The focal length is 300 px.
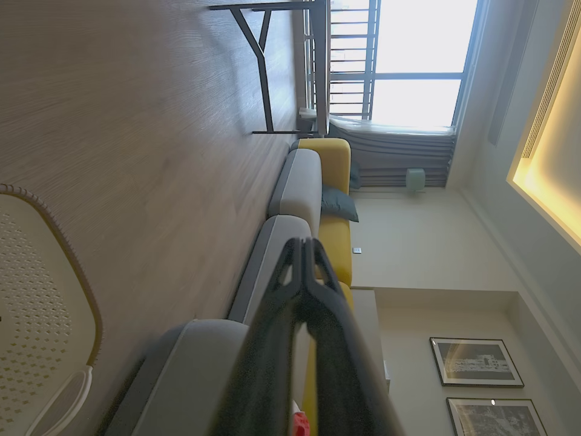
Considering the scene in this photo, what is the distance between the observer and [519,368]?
7.109 feet

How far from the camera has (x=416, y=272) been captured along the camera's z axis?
8.733 ft

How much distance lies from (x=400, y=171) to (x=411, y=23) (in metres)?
1.657

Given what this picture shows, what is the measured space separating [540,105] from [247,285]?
275.6cm

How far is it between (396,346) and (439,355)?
1.128 ft

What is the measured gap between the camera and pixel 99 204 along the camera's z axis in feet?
2.189

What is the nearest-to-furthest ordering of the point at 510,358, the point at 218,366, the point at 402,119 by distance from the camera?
the point at 218,366
the point at 510,358
the point at 402,119

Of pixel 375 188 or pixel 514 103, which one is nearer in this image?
pixel 514 103

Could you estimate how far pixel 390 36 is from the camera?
3128mm

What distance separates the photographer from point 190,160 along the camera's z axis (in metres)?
1.055

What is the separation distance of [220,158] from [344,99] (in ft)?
9.096

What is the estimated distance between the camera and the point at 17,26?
478mm

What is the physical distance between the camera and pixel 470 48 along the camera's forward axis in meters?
3.002

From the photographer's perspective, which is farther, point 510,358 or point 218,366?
point 510,358

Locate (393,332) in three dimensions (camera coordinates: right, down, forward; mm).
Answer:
(871, 979, 2493)

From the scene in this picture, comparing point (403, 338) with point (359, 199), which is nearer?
point (403, 338)

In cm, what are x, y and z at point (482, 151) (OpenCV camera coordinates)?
(230.9, -81.0, 337.9)

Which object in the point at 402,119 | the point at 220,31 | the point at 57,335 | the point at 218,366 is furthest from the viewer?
the point at 402,119

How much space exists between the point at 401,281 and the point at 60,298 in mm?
2546

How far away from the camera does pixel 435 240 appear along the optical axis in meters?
3.009

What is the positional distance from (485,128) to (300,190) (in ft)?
8.434

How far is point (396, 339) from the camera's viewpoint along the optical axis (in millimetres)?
2447

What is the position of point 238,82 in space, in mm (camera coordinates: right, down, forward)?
(-265, -693, 1502)
